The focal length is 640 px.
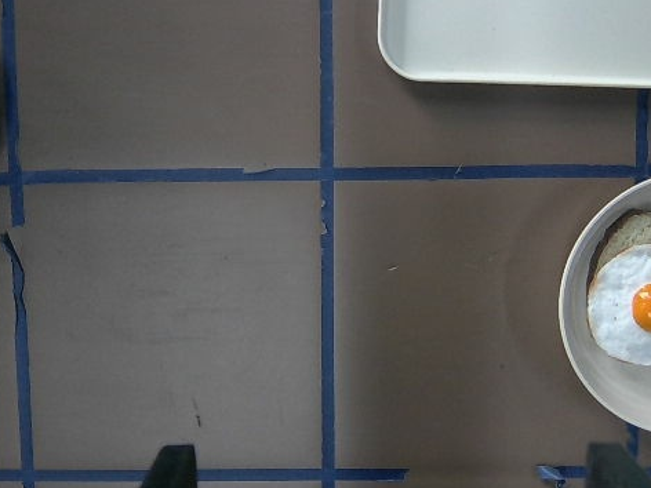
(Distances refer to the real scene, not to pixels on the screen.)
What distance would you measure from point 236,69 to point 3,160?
0.642 ft

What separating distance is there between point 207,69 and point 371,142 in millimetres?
138

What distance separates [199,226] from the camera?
19.78 inches

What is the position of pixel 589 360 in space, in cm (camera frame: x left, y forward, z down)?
(-20.2, 48.8, 8.9)

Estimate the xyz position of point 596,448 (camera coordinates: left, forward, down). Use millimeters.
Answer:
(-60, 141, 45)

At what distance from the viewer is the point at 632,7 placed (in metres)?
0.476

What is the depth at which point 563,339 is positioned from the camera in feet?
1.649

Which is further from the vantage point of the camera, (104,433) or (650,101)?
(104,433)

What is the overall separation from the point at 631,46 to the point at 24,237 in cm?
49.1

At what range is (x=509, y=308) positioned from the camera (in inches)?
19.75

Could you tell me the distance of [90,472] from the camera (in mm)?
523

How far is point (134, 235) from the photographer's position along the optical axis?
0.504 m

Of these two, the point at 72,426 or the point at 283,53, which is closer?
the point at 283,53

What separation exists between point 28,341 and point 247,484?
209mm

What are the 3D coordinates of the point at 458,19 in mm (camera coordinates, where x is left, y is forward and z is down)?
(-101, 480, -170)

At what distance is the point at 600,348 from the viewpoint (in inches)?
19.53

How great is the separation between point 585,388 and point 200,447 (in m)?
0.310

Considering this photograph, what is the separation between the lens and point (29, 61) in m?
0.494

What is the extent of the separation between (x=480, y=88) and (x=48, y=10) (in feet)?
1.103

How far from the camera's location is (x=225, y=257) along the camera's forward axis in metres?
0.504
